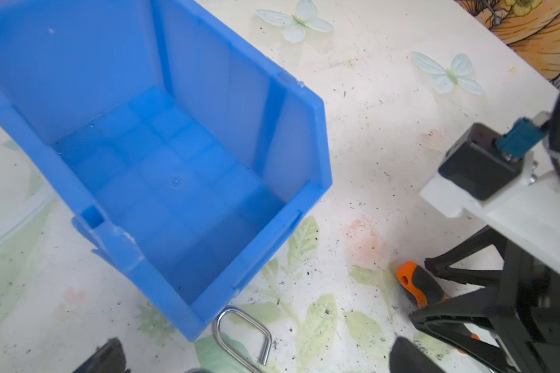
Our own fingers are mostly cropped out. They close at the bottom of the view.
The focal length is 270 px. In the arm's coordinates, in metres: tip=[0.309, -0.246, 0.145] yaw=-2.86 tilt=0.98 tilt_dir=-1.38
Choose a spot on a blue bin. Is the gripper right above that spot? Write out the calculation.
Blue bin: pixel (170, 133)
Where the gripper would land: (236, 361)
Offset right in the picture ≈ -0.075 m
Offset up in the picture ≈ 0.199 m
Picture right, in the arm's axes = (cos(yaw), sin(yaw)) = (cos(-2.86), sin(-2.86)) = (-0.961, -0.278)
Picture up, in the arm's axes = (-sin(yaw), cos(yaw)) = (0.278, -0.961)
Move = offset right * picture right + offset up * picture up = -0.075 * (-0.961, -0.278) + 0.199 * (0.278, -0.961) = (0.127, -0.170) m
New position = tip + move = (0.309, -0.246) + (0.127, -0.170) = (0.436, -0.416) m
Length of the move = sqrt(0.127^2 + (-0.170)^2) = 0.212 m
Lined up (within 0.02 m)? 0.212 >= 0.02, so no
